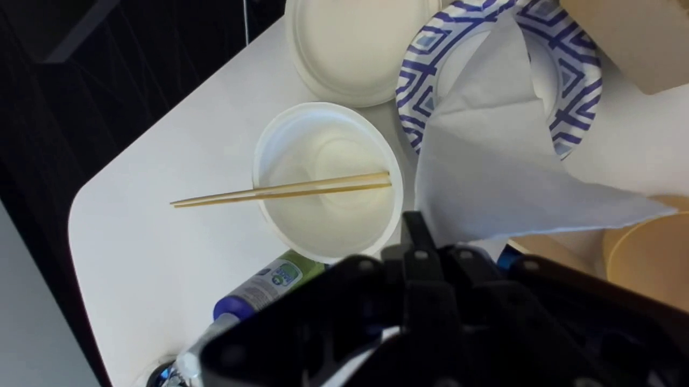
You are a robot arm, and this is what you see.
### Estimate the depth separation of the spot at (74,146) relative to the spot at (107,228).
About 103.1 centimeters

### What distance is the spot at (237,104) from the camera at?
About 45.6 centimeters

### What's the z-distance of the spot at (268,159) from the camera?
About 39.8 centimeters

